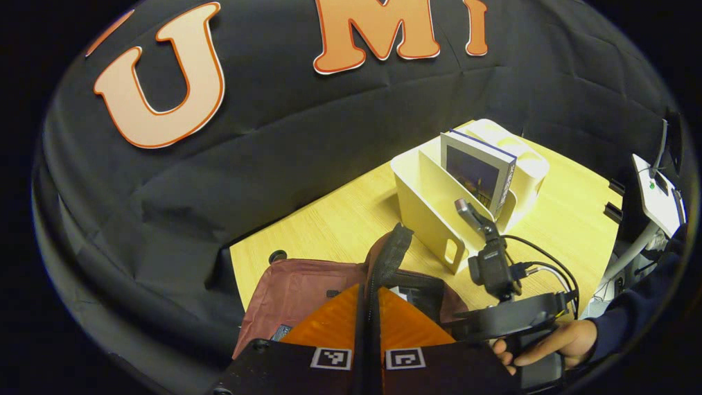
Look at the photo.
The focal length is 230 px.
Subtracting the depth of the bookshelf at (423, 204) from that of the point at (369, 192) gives 270 mm.
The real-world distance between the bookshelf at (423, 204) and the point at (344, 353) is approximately 362 mm.
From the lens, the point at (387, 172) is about 711 mm away.
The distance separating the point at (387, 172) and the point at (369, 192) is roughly 109 mm.
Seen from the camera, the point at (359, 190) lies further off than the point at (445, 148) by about 257 mm.
